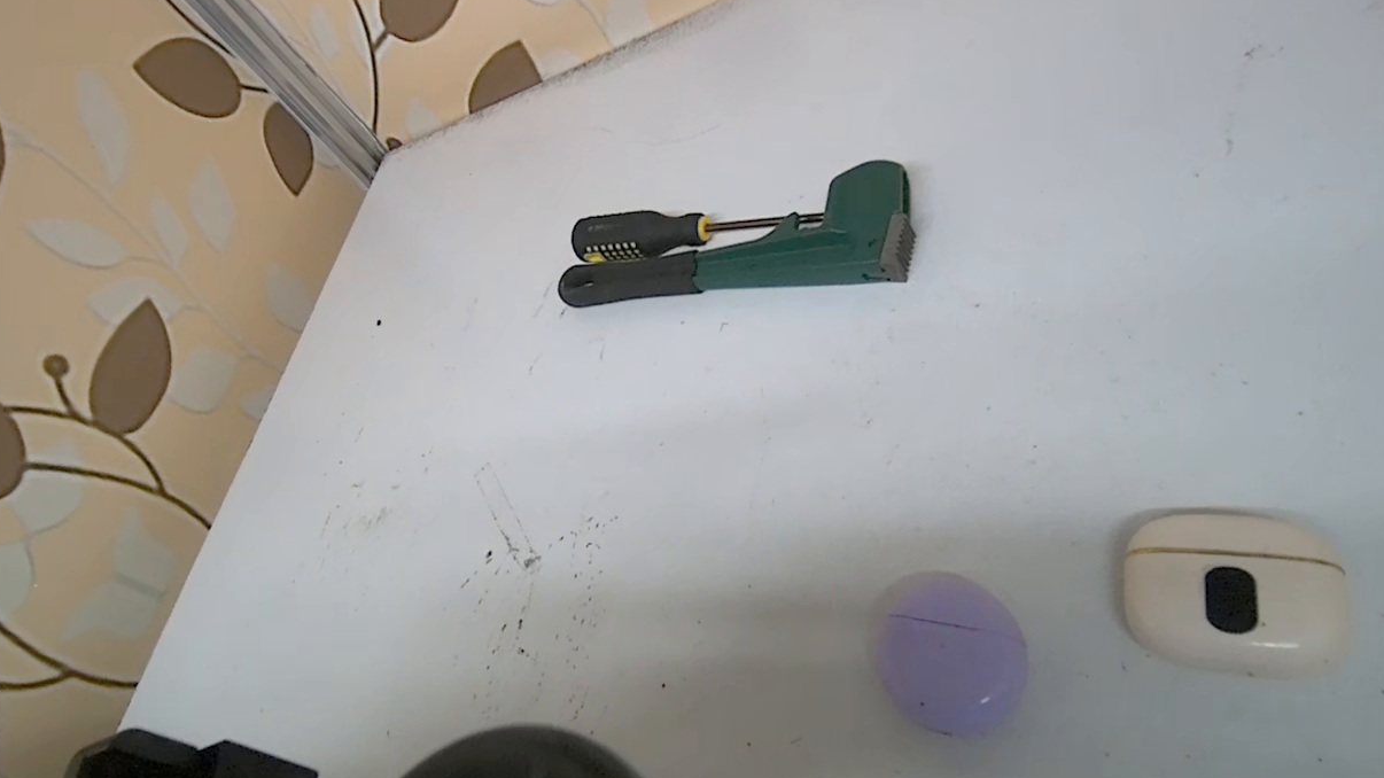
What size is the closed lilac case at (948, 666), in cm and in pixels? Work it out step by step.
Physical size ≈ 5.3 cm
Edges: (925, 729), (979, 586)
Apparent size = sqrt((979 - 925)^2 + (729 - 586)^2) = 153 px
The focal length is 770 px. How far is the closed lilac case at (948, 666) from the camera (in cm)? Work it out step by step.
Depth = focal length * physical size / apparent size = 770 * 5.3 / 153 = 26.7 cm
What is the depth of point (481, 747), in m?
0.113
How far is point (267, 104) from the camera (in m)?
0.789
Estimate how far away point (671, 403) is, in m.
0.418
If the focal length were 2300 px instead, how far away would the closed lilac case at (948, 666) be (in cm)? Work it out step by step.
Depth = focal length * physical size / apparent size = 2300 * 5.3 / 153 = 79.7 cm
